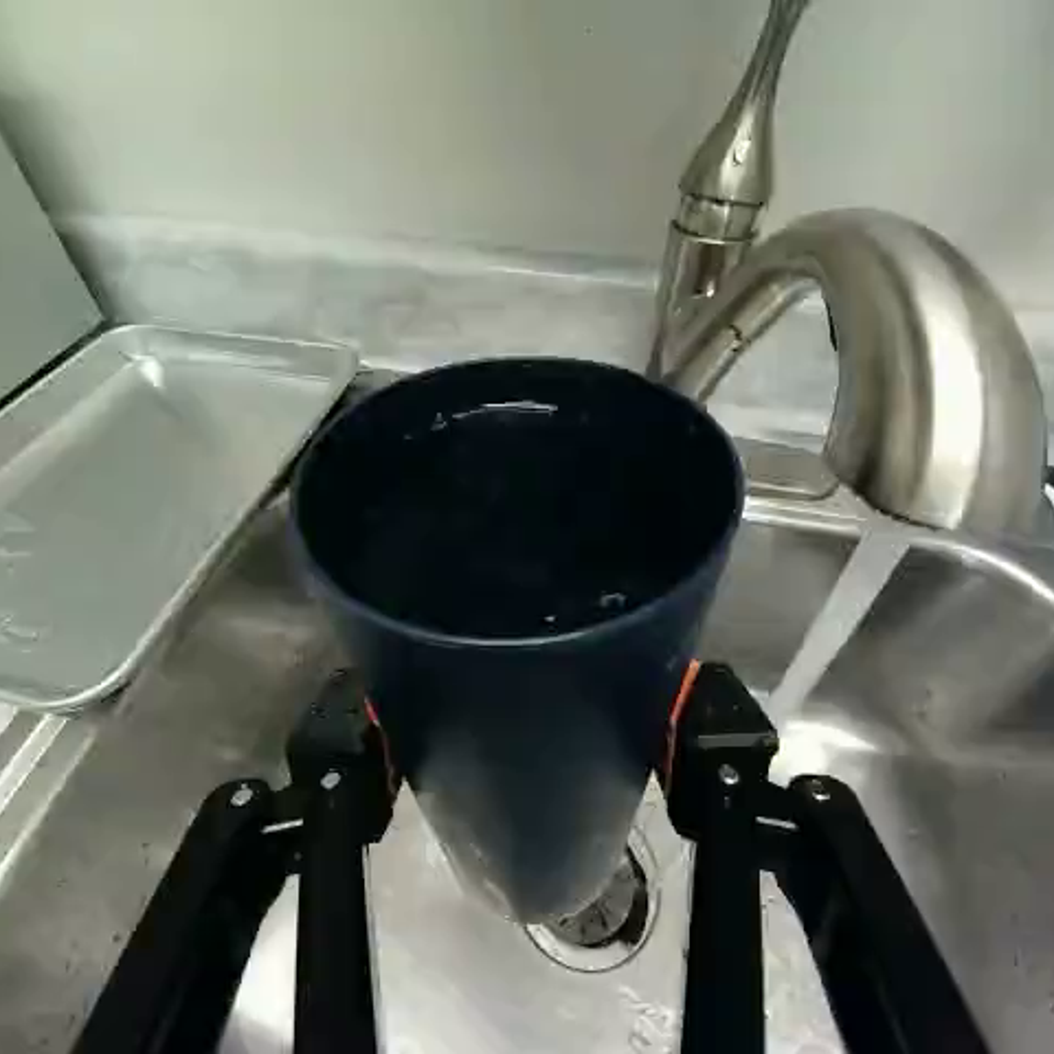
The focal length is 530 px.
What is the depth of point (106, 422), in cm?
41.9
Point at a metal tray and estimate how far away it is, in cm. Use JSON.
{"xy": [18, 576], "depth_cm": 31.6}
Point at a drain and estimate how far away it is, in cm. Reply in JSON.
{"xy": [596, 938], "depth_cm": 38.6}
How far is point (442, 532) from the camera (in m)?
0.130
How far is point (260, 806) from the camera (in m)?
0.117
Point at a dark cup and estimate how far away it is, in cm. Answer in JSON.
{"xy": [517, 525], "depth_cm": 13.5}
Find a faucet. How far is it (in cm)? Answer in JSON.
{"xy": [936, 433], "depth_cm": 12.6}
